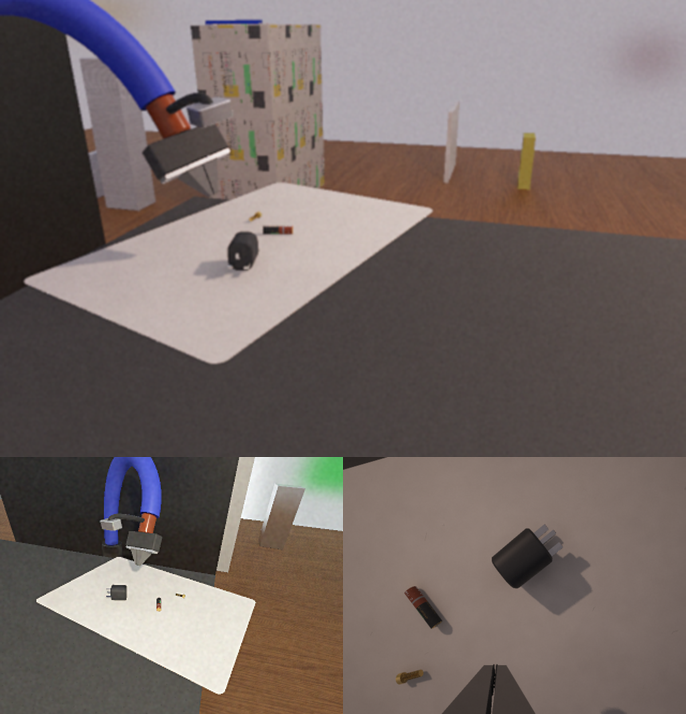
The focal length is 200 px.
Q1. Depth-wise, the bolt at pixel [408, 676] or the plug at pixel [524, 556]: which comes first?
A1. The plug.

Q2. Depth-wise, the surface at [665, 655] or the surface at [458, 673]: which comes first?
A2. The surface at [665, 655].

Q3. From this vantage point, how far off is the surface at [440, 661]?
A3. Approximately 22.9 cm.

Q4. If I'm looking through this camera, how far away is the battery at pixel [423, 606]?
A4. Approximately 21.3 cm.

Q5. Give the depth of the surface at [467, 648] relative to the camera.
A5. Approximately 22.2 cm.

